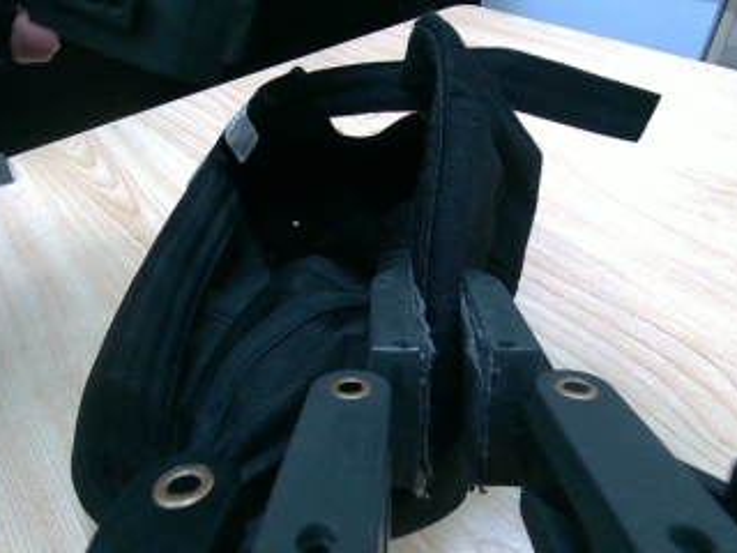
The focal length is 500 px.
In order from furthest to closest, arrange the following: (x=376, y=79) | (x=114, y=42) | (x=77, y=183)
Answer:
(x=77, y=183) → (x=376, y=79) → (x=114, y=42)

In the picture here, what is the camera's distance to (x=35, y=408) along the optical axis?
0.217m

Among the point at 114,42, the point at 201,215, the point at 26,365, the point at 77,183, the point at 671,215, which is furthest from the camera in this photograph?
the point at 77,183

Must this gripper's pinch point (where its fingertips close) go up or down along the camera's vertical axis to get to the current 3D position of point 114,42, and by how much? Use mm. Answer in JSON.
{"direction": "up", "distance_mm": 59}

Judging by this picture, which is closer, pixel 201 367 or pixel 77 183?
pixel 201 367

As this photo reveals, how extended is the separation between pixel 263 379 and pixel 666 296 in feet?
0.641

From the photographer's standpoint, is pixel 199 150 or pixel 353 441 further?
pixel 199 150

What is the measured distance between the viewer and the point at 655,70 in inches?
17.17

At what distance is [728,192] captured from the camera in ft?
0.975

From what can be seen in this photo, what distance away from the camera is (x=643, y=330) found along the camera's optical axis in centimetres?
22.4

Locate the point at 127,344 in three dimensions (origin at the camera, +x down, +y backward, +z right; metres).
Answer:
(0.024, -0.177, -0.083)

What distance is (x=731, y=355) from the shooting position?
0.210 metres

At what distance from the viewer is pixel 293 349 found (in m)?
0.177

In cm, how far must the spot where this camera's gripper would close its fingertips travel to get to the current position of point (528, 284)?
15.5

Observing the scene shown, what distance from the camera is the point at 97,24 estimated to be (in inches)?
4.42

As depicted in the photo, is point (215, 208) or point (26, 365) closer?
point (215, 208)

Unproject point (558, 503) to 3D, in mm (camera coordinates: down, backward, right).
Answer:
(29, -63, 24)

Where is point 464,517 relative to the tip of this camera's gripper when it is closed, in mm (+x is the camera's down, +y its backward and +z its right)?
(77, -59, 20)

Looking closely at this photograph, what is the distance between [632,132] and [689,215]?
6.39 inches

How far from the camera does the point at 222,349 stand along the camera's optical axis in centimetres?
18.6

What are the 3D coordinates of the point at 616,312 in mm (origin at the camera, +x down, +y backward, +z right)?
(17, -234, 118)

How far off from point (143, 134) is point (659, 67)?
447 mm

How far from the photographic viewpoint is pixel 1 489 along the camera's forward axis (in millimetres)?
192

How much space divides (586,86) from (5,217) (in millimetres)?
347

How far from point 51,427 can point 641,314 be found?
264mm

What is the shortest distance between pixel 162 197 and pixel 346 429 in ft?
1.002

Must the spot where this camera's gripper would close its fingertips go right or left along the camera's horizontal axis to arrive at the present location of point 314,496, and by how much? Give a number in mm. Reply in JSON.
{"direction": "left", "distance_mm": 19}
